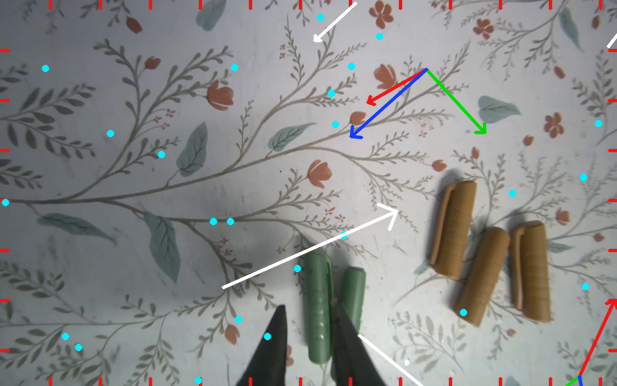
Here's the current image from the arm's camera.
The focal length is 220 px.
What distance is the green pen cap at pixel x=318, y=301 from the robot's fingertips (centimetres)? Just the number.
2.5

